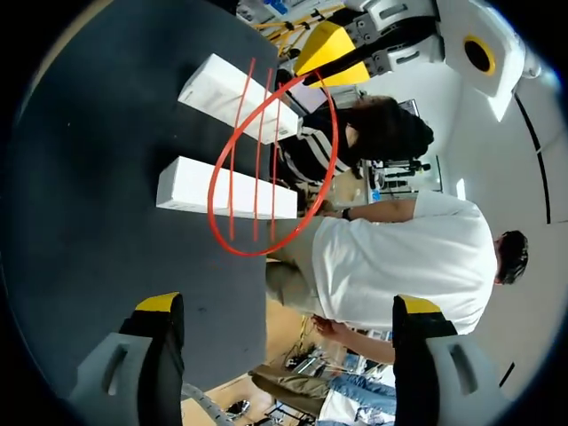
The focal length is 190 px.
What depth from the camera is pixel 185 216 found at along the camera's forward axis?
1.055 ft

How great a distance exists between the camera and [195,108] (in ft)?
1.055

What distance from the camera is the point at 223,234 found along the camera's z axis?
1.288 ft

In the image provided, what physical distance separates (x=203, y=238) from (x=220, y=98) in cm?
28.6

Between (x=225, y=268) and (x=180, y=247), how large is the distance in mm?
120

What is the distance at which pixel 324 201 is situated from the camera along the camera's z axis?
1645mm

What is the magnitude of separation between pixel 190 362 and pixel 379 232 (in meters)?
0.606

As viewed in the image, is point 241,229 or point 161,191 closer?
point 161,191

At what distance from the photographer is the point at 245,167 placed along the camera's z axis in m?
0.449

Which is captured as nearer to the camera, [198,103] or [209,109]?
[198,103]

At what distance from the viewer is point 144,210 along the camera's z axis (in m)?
0.253

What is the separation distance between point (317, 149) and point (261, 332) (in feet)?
2.383

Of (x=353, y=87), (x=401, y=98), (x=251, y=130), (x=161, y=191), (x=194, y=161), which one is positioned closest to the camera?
(x=194, y=161)

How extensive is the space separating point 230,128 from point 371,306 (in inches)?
23.38

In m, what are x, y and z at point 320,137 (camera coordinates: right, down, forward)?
(0.138, -0.344, 0.745)

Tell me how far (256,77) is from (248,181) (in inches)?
15.86

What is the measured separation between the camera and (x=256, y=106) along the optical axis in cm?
33.3

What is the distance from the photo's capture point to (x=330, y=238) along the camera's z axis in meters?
0.553

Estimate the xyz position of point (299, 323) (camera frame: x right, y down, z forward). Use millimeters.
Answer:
(132, 1300, 2030)

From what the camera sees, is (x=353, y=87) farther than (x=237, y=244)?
Yes

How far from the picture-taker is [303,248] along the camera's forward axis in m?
0.607

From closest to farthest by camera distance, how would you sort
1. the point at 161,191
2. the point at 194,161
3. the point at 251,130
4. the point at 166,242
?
the point at 194,161 < the point at 161,191 < the point at 166,242 < the point at 251,130

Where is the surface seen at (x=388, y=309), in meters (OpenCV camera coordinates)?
(0.270, 0.250, 0.412)
